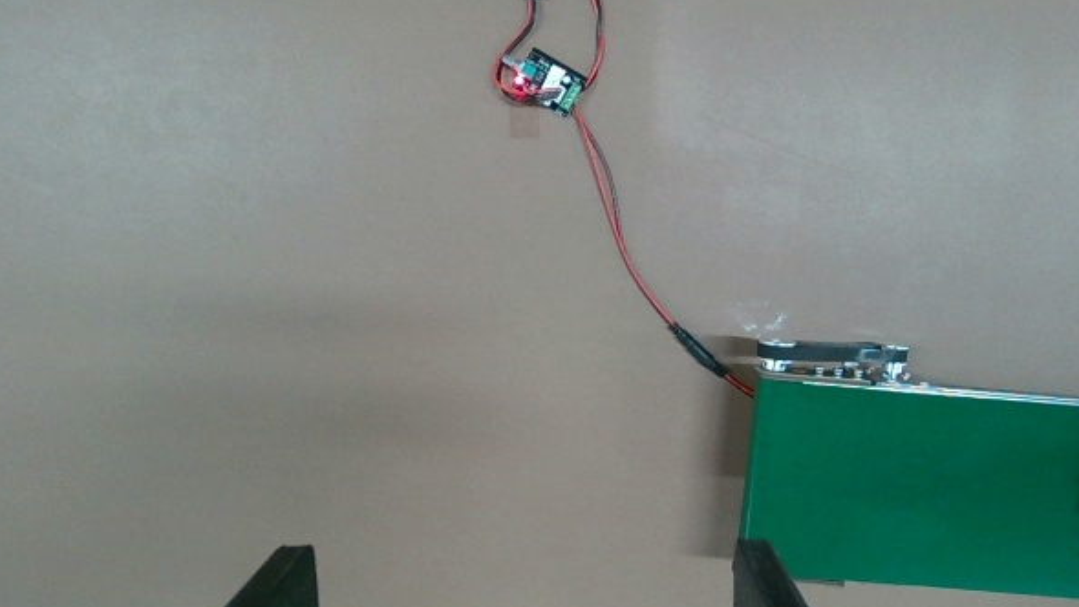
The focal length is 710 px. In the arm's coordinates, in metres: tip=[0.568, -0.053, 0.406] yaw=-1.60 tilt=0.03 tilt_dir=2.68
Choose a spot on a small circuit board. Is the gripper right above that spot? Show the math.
Small circuit board: at (555, 83)
Going straight down, the gripper lands at: (569, 307)
Gap right in the picture: about -0.008 m
Gap up in the picture: about 0.177 m
Picture right, in the arm's axes = (cos(yaw), sin(yaw)) = (cos(-1.60), sin(-1.60)) = (-0.029, -1.000)
Picture up, in the arm's axes = (-sin(yaw), cos(yaw)) = (1.000, -0.029)
Move = gap right * picture right + gap up * picture up = -0.008 * (-0.029, -1.000) + 0.177 * (1.000, -0.029) = (0.177, 0.003) m
New position = tip + move = (0.568, -0.053) + (0.177, 0.003) = (0.745, -0.050) m
Length of the move = sqrt(0.177^2 + 0.003^2) = 0.177 m
Lined up (within 0.02 m)? 0.177 >= 0.02, so no
